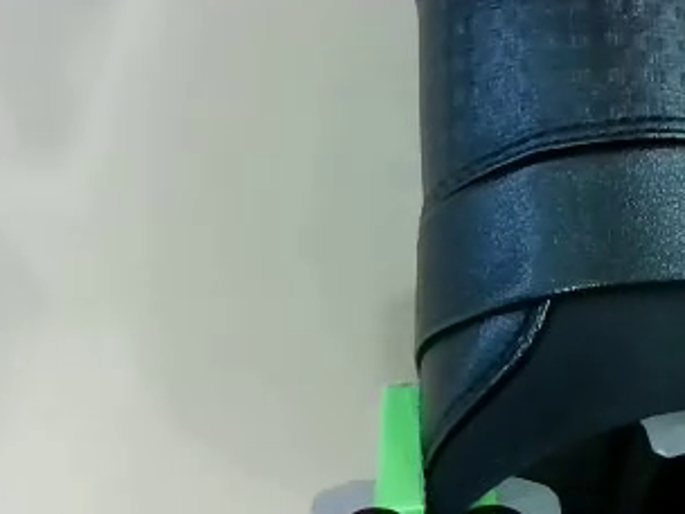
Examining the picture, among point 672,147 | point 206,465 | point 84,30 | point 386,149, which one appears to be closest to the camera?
point 672,147

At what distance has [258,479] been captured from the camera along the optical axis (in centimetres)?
28.6

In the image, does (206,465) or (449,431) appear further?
(206,465)

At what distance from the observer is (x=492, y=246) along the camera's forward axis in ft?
0.347

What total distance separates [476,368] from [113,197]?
19.9 centimetres

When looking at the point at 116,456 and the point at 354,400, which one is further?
the point at 116,456

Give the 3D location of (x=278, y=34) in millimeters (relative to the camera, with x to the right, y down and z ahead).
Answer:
(-21, -68, 247)

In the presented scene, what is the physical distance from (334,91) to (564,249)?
158 mm

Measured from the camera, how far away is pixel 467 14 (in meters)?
0.111

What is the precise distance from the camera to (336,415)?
27.0 cm

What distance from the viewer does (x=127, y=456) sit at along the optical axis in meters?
0.301

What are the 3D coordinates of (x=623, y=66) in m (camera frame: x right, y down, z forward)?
(0.036, -0.024, 0.099)

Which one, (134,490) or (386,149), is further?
(134,490)

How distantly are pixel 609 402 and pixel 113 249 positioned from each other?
0.217 metres

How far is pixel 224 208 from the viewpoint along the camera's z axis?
0.870 feet

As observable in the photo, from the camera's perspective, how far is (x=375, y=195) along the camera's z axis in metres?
0.249

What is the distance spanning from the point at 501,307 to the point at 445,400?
0.016 meters

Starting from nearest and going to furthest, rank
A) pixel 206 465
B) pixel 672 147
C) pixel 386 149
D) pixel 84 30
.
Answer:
pixel 672 147 → pixel 386 149 → pixel 84 30 → pixel 206 465

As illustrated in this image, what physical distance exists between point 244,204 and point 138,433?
0.101 meters

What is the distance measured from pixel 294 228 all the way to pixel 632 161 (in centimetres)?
17.0

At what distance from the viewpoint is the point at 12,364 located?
1.012ft

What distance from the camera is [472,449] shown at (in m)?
0.108

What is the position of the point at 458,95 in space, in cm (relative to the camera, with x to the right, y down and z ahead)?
(1.6, -2.2, 11.2)
